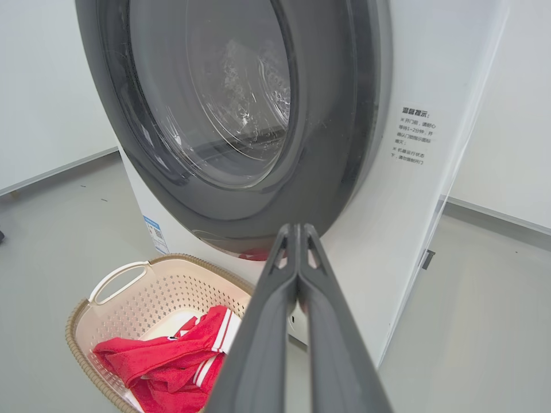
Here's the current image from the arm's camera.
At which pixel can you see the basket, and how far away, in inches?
(x=90, y=321), 17.3 in

